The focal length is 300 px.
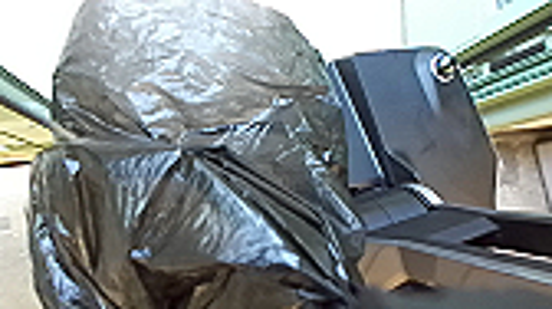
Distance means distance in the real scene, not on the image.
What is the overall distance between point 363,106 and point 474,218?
275mm

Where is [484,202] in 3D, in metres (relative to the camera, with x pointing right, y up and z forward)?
(0.374, -0.085, 0.535)

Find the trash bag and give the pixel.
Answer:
(198, 156)

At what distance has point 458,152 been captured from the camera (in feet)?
1.798

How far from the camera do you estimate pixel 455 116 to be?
56.8 centimetres

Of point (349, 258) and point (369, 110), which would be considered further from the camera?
point (369, 110)

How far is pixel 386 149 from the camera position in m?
0.511

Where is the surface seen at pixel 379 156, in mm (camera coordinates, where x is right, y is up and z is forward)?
(180, -2, 518)

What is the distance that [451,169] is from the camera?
0.534m

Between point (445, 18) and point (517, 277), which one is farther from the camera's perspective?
point (445, 18)

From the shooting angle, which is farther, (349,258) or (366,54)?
(366,54)

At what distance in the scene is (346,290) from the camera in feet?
0.392

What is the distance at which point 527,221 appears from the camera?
27.1 cm

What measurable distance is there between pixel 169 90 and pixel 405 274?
0.255 m

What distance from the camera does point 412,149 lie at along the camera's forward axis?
1.714ft

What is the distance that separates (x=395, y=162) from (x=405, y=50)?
0.229 meters

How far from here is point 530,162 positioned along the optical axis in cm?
105.2

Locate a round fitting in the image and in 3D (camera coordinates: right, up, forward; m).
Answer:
[445,67], at (0.325, 0.168, 0.573)

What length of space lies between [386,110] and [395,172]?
4.45 inches
